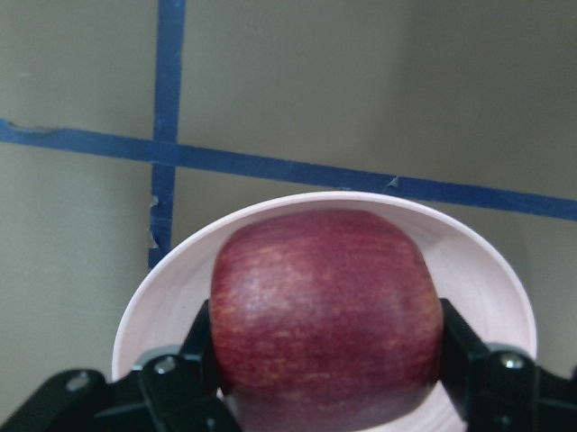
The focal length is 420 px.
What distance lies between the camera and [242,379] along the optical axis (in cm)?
11.0

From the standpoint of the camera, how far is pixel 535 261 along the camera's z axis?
7.93 inches

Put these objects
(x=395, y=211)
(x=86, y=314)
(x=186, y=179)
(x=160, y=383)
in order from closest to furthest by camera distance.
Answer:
(x=160, y=383)
(x=395, y=211)
(x=186, y=179)
(x=86, y=314)

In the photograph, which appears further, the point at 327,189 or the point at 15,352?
the point at 15,352

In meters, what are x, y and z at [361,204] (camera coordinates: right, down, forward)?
(0.023, -0.003, 0.149)

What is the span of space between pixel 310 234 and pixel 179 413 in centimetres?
5.7

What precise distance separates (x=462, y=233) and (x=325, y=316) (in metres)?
0.09

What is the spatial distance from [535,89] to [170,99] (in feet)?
0.47

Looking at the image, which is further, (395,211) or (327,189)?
(327,189)

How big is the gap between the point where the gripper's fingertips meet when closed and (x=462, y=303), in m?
0.08

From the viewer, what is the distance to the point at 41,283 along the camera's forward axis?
7.65 inches

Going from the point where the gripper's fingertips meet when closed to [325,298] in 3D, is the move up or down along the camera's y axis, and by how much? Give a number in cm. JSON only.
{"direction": "up", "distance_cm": 1.7}

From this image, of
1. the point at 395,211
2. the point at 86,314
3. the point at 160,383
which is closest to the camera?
the point at 160,383

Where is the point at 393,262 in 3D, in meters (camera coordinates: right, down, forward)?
(0.027, 0.013, 0.117)

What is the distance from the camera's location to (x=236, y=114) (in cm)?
16.7

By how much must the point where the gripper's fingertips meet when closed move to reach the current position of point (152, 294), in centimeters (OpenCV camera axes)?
(-7.1, -0.5, 1.7)

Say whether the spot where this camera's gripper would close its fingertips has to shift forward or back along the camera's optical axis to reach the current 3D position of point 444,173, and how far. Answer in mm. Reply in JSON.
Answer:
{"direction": "forward", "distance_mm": 22}

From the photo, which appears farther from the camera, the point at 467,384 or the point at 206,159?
the point at 206,159

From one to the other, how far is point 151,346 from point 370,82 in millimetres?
150

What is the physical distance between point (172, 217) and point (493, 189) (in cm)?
14.1

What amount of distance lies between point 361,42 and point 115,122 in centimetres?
10.0

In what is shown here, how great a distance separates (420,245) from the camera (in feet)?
0.59

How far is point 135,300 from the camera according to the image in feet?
0.56

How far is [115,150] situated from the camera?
17.1cm

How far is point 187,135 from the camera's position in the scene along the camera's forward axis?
17.0 cm

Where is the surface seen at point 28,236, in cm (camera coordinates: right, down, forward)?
(-11.7, 1.0, 18.4)

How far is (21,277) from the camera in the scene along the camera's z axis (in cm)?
19.2
